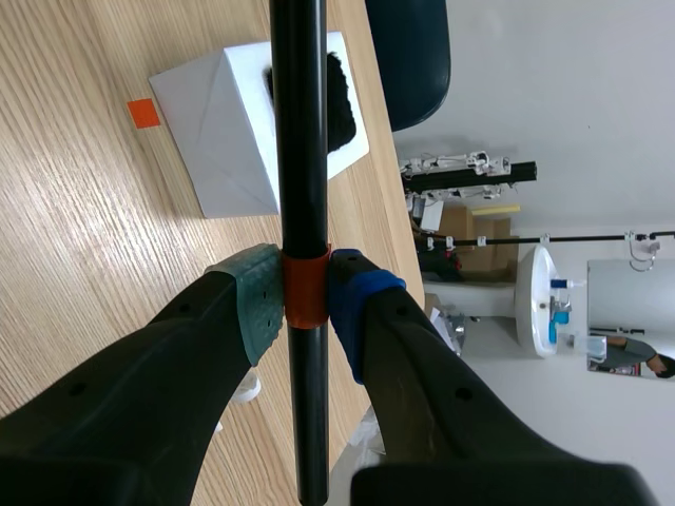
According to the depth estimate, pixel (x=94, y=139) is 10 inches from the camera.
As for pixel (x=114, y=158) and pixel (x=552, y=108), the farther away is pixel (x=552, y=108).
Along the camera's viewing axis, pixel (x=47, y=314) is 9 inches out.
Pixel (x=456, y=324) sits 90 inches from the camera.
